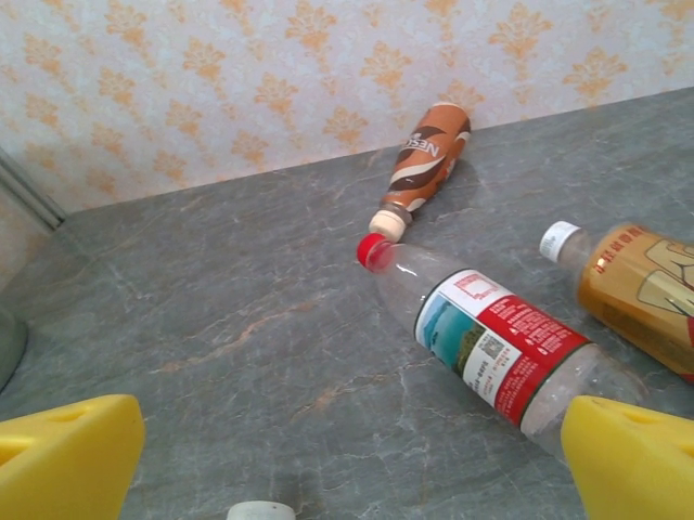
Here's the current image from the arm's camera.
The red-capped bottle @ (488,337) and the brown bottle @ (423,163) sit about 21.5 centimetres from each other.
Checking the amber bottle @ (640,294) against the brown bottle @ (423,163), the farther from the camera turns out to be the brown bottle.
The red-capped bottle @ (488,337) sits 24.8 centimetres from the camera.
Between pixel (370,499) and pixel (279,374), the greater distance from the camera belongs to pixel (279,374).
